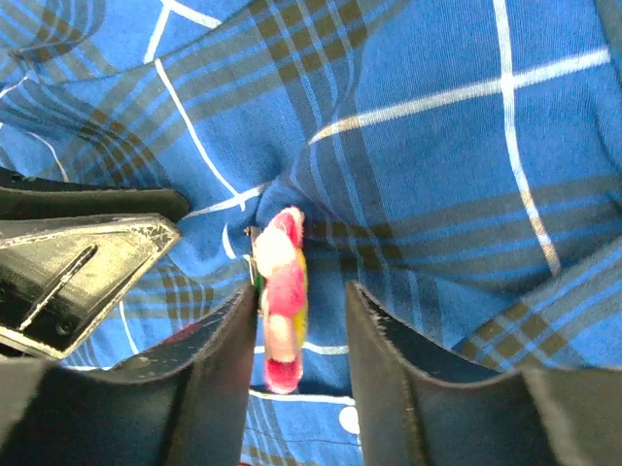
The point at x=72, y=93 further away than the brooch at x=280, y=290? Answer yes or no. Yes
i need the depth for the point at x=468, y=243 About 12.8 centimeters
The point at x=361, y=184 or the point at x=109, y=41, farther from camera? The point at x=109, y=41
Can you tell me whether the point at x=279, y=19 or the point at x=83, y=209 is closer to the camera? The point at x=279, y=19
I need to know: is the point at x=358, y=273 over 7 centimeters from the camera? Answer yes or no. Yes
